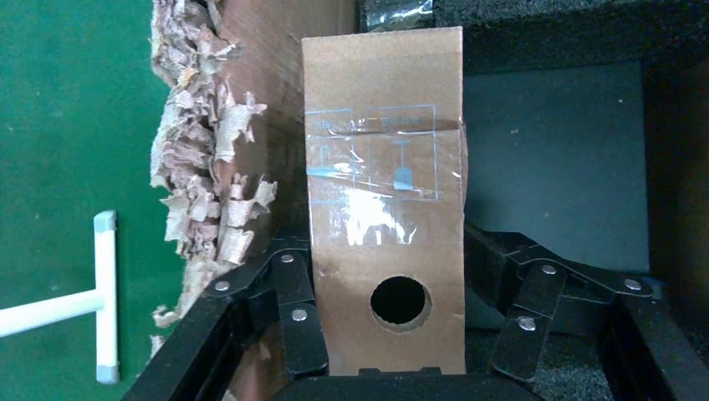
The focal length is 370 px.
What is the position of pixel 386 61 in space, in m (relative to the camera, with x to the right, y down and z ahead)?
(0.011, -0.049, 0.123)

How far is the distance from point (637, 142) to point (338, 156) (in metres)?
0.293

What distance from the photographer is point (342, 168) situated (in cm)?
12.6

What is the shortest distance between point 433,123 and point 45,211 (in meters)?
0.453

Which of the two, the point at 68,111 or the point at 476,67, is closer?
the point at 476,67

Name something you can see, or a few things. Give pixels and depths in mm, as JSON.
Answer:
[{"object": "taped box", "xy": [385, 210], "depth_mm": 125}]

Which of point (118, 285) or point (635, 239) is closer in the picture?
point (635, 239)

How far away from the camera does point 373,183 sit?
0.411 feet

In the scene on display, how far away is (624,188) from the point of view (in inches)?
11.71

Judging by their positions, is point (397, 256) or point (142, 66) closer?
point (397, 256)

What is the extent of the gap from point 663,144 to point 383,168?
11.11 inches

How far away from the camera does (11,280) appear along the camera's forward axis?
0.408 m

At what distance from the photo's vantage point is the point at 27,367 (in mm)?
411

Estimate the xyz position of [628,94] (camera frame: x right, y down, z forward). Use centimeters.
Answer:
(22.3, -9.0, 29.5)

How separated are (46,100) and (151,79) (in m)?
0.133

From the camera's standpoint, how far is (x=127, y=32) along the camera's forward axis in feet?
1.167

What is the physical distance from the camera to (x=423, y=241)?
0.124m

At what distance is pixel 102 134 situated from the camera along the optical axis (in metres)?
0.369
